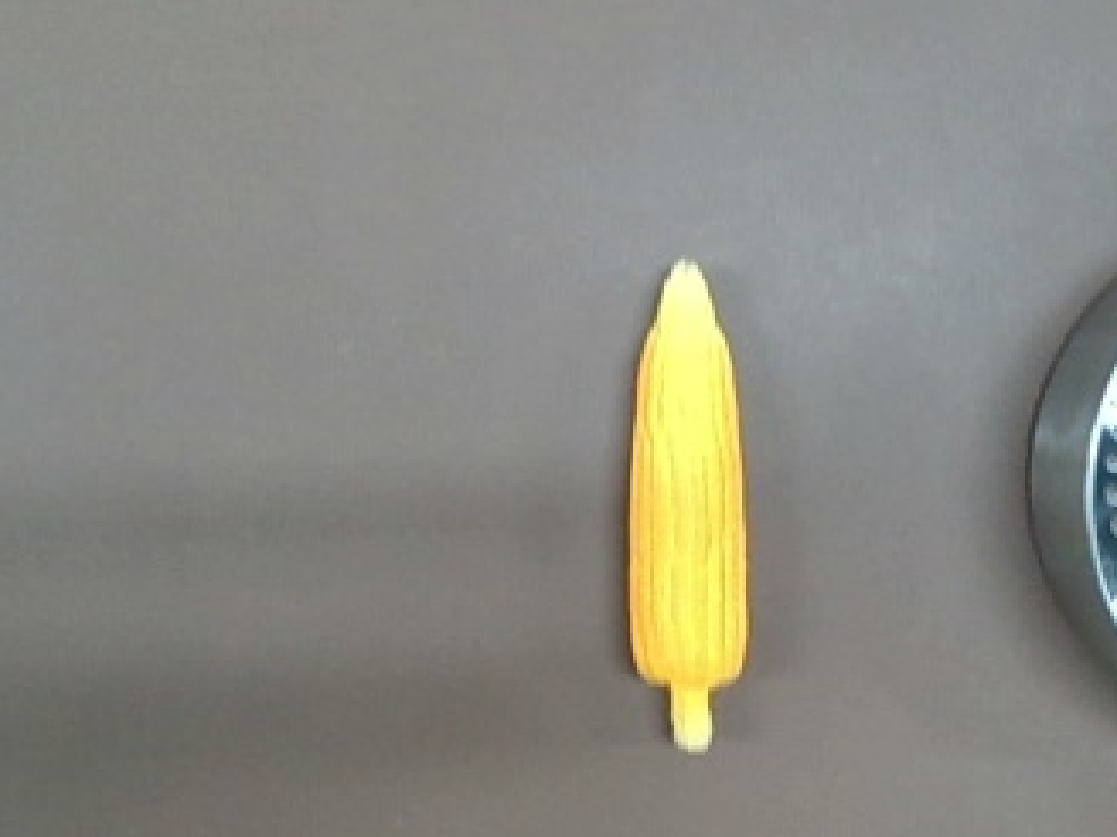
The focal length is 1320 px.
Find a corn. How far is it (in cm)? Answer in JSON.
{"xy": [682, 488], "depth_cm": 54.1}
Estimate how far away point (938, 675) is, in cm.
59.0
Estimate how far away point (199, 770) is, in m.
0.602
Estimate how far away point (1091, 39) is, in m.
0.559
